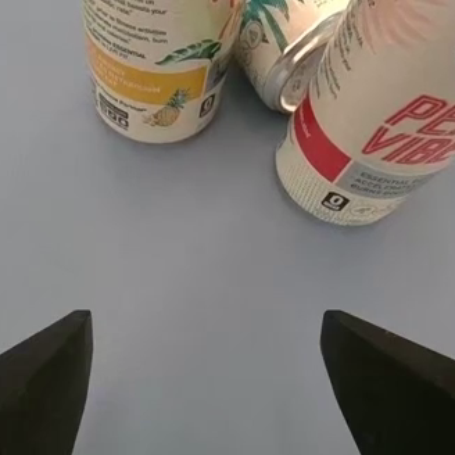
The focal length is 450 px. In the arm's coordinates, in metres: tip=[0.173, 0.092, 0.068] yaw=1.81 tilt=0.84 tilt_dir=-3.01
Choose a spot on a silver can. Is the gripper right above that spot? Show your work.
Silver can: at (287, 28)
Where the gripper would land: (175, 386)
Gap right in the picture: about 0.036 m
Gap up in the picture: about 0.119 m
Picture right, in the arm's axes = (cos(yaw), sin(yaw)) = (cos(1.81), sin(1.81)) = (-0.237, 0.972)
Picture up, in the arm's axes = (-sin(yaw), cos(yaw)) = (-0.972, -0.237)
Move = gap right * picture right + gap up * picture up = 0.036 * (-0.237, 0.972) + 0.119 * (-0.972, -0.237) = (-0.124, 0.007) m
Target = tip + move = (0.173, 0.092) + (-0.124, 0.007) = (0.049, 0.099) m
Distance to move = sqrt((-0.124)^2 + 0.007^2) = 0.124 m
Lined up (within 0.02 m)? 0.124 >= 0.02, so no
